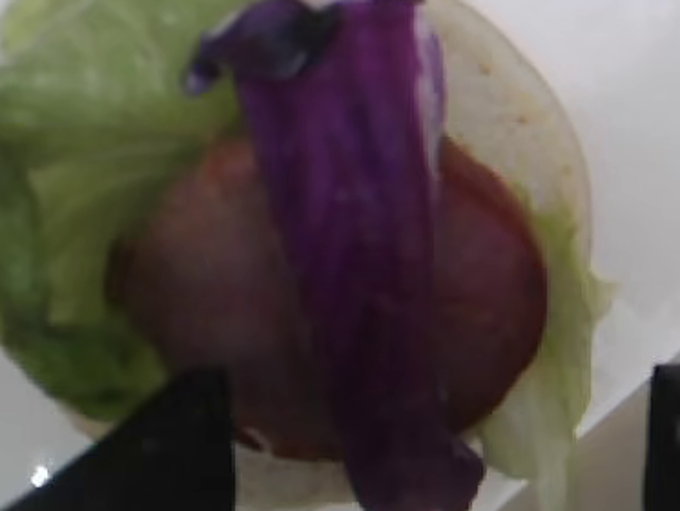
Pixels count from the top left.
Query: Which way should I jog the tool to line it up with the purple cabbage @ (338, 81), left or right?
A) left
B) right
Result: A
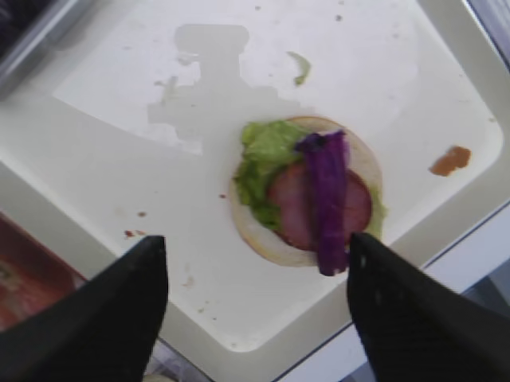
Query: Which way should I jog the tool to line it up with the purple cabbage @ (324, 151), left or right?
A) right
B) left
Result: A
